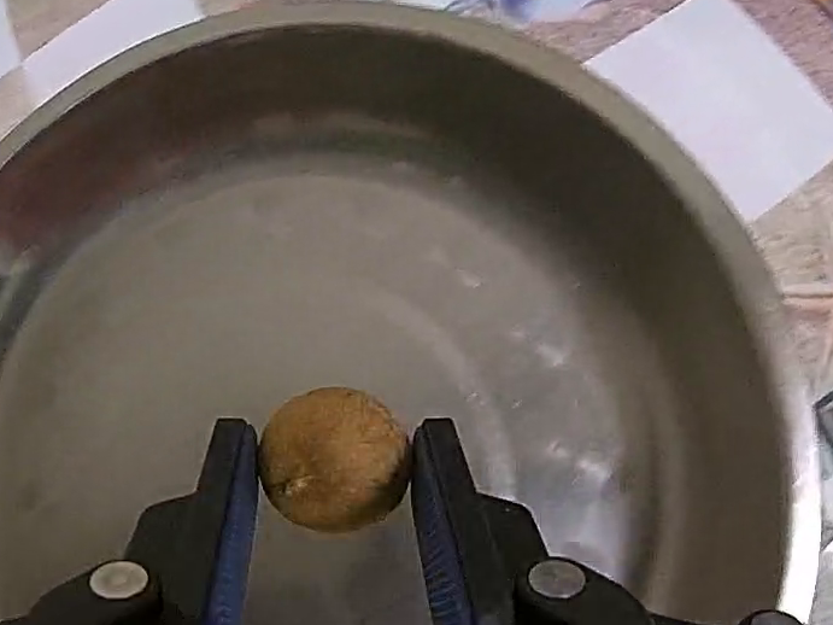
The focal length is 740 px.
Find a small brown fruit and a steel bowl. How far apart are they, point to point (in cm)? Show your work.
Small brown fruit: at (332, 443), depth ≈ 11.5 cm
Steel bowl: at (412, 209), depth ≈ 18.5 cm
Gap in the image plane ≈ 4.6 cm
Depth gap = 18.5 - 11.5 = 7.0 cm
Straight-line distance = √(gap in the image plane² + depth gap²) = √(4.6² + 7.0²) = 8.4 cm
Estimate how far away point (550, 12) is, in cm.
19.5
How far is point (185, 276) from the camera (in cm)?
19.8
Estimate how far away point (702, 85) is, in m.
0.175
